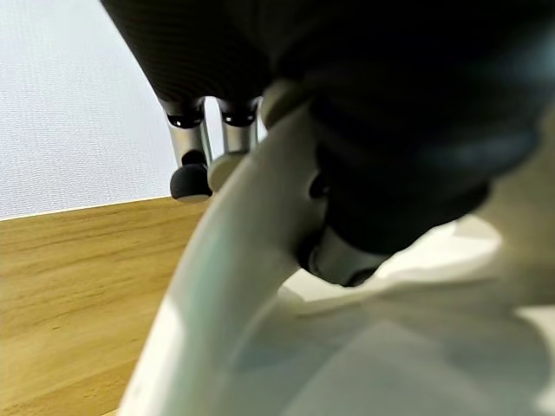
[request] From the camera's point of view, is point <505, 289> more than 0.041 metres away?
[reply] yes
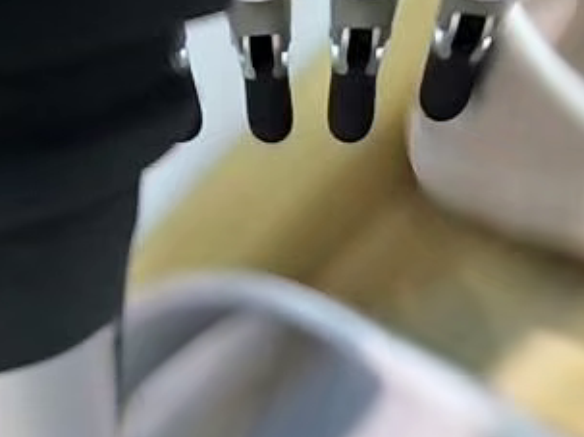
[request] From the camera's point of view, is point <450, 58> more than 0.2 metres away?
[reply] no
